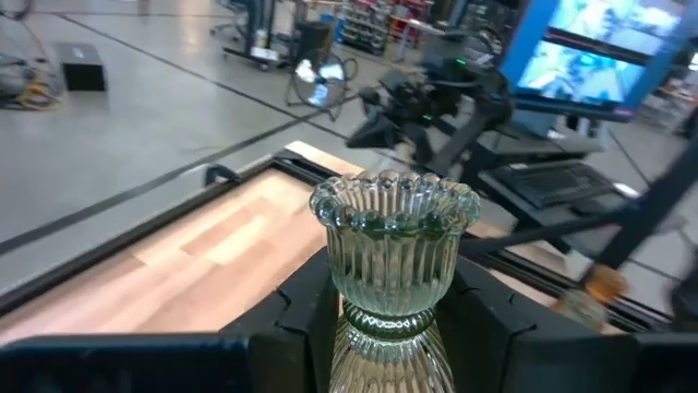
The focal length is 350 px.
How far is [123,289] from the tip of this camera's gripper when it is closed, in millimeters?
531

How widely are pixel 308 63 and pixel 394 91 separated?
3.178 metres

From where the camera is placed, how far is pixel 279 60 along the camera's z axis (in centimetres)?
428.1

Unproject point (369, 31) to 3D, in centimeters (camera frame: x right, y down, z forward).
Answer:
(27.1, -265.4, 554.0)

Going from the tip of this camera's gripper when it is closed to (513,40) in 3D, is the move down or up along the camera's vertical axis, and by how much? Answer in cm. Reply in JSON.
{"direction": "up", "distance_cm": 40.7}

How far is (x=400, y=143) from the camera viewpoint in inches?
22.68

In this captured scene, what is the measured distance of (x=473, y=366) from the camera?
0.074m

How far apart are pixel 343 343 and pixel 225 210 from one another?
0.661m

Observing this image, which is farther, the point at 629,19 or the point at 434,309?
the point at 629,19

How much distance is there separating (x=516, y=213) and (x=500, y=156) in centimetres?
16.5

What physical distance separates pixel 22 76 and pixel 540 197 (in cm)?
348.6

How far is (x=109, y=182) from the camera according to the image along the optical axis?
1.957m

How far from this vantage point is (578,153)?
3.759ft

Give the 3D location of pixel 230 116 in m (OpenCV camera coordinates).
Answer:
(-1.036, -0.711, 3.005)

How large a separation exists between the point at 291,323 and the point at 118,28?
5329mm

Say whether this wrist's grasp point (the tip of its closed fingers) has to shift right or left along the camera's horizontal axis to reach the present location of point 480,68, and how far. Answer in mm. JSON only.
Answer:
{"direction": "right", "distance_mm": 205}

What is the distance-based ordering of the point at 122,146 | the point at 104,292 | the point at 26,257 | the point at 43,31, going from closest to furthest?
1. the point at 104,292
2. the point at 26,257
3. the point at 122,146
4. the point at 43,31

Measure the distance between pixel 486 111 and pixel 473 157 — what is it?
0.226 m

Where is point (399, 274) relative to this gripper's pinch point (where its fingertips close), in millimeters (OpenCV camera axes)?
(1, -2, -31)

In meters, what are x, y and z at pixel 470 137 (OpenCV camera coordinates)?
(0.263, -0.139, 0.781)

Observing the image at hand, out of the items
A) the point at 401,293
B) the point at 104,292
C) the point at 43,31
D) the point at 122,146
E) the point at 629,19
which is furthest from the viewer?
the point at 43,31

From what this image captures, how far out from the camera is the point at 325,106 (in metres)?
3.604

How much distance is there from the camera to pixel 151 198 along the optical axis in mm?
1943

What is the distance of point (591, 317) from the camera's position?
342 millimetres

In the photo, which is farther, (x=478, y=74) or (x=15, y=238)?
(x=15, y=238)

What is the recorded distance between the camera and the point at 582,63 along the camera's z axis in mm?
982
